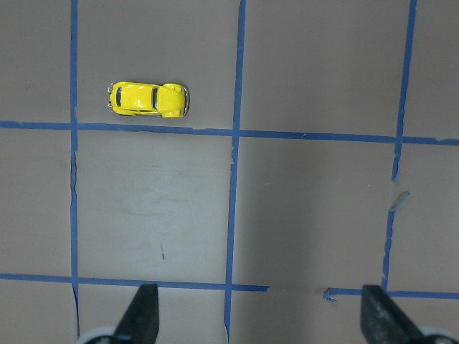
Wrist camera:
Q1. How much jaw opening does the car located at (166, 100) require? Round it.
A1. around 4 cm

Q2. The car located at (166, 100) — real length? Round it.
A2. around 11 cm

